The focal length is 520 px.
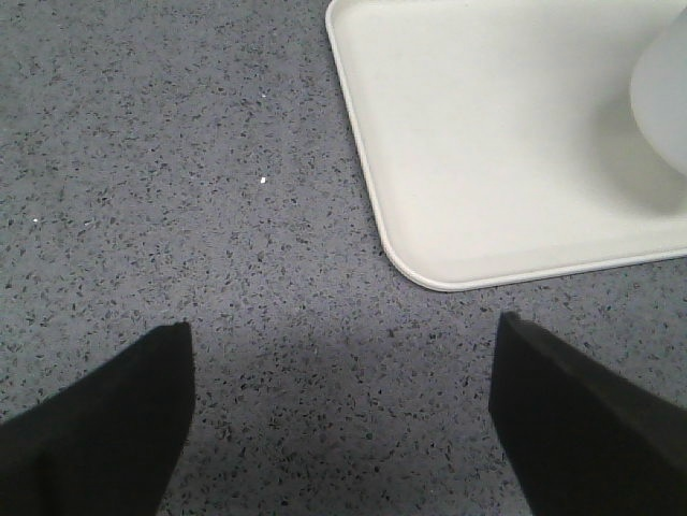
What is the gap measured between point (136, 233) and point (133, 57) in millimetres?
120

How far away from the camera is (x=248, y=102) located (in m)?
0.311

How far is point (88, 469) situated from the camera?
0.072 m

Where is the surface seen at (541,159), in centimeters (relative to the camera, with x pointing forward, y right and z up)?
(31.3, 11.7, 4.4)

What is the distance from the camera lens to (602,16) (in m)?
0.377

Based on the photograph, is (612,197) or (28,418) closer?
(28,418)

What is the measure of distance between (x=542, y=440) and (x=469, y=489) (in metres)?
0.156

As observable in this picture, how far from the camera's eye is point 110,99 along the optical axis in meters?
0.301

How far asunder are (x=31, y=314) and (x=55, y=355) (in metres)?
0.023

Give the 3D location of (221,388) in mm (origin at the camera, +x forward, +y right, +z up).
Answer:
(234, -54, -68)

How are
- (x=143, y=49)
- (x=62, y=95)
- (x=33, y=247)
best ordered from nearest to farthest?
1. (x=33, y=247)
2. (x=62, y=95)
3. (x=143, y=49)

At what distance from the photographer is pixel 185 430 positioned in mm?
104

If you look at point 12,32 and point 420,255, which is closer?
point 420,255

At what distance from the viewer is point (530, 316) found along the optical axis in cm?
26.6

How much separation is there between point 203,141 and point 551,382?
24.7 centimetres

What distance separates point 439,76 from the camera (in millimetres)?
335

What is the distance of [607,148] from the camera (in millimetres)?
322

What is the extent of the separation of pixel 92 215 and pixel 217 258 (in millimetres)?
67

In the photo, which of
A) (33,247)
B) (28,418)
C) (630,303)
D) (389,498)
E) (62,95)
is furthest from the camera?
(62,95)

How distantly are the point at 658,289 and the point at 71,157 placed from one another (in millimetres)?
319

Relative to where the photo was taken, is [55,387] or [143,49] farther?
[143,49]

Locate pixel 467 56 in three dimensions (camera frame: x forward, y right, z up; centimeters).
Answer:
(34.6, 8.0, 11.6)

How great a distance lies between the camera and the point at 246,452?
224 mm
